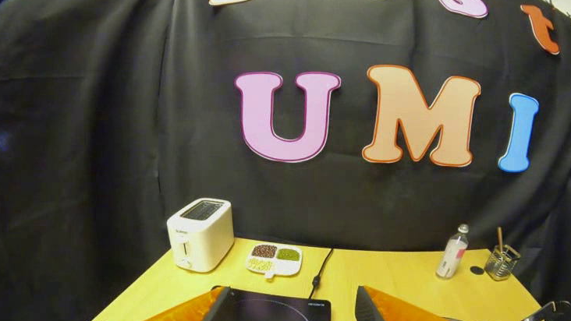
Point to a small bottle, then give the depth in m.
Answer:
[453, 252], 0.522 m

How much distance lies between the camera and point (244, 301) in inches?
17.11

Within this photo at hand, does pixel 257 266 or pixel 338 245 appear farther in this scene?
pixel 338 245

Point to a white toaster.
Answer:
(200, 233)

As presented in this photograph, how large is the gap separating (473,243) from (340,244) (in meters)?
0.501

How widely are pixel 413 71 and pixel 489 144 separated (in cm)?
34.9

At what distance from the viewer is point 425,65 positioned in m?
0.572

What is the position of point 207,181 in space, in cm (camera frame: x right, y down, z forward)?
(-25.2, 7.6, 78.0)

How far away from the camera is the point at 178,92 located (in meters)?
0.746

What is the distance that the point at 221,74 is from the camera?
2.314 feet

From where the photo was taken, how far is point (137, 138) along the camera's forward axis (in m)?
0.717

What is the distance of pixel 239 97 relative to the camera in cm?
70.5

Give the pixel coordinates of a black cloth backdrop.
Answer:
[69, 129]

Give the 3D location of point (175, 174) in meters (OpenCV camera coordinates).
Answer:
(-0.370, 0.046, 0.778)

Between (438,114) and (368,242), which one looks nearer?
(438,114)

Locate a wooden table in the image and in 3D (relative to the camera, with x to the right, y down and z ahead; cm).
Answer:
[397, 277], at (31.3, 36.7, 57.3)

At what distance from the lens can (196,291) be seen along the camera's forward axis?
504mm

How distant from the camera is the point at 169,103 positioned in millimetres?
753

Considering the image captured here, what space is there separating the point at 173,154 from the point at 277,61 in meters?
0.465

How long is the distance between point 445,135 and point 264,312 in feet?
2.229
